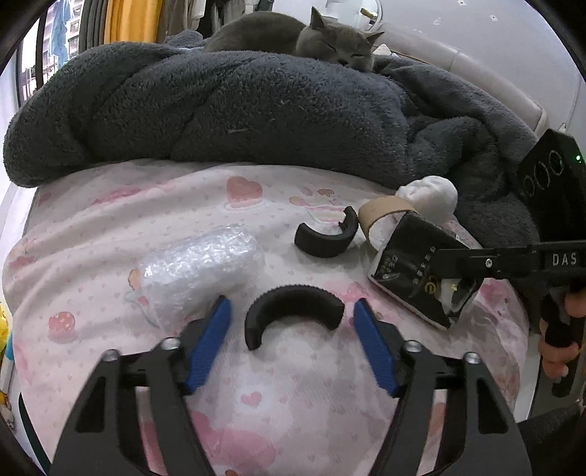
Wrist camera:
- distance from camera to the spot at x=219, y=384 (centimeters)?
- 8.2 centimeters
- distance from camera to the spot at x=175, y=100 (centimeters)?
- 15.6 centimeters
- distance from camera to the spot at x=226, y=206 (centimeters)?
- 16.5 centimeters
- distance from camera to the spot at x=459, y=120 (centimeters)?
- 19.7 centimeters
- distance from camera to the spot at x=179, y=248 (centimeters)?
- 9.8 centimeters
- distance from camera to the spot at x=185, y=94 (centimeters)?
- 15.6 centimeters
